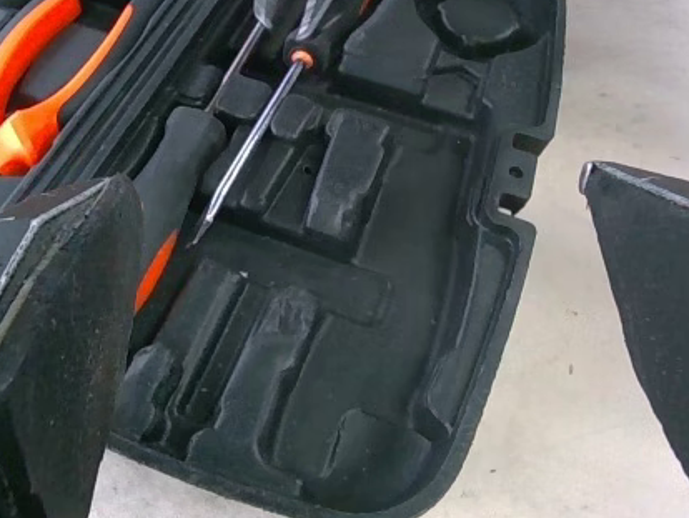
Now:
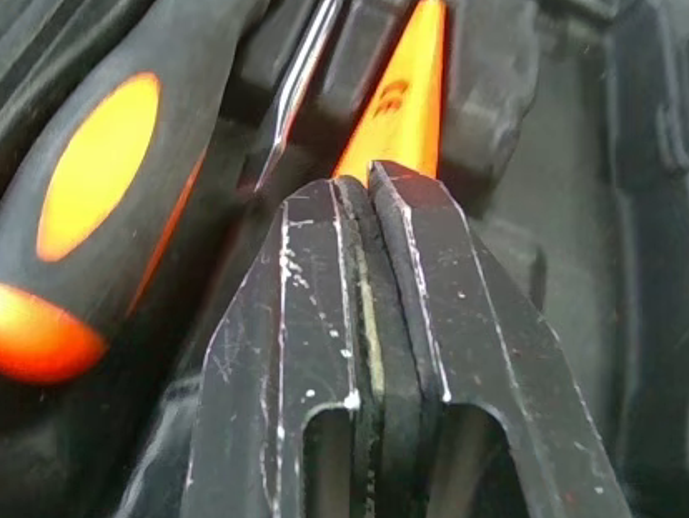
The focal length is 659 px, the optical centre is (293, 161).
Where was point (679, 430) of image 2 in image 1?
[431, 383]
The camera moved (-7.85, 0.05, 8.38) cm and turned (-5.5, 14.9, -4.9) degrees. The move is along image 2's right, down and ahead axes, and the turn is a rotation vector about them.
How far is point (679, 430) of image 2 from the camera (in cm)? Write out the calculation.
Match in image 1: (431, 383)
Lens distortion: too large to triangulate
Depth by eye ~ 10.6 cm
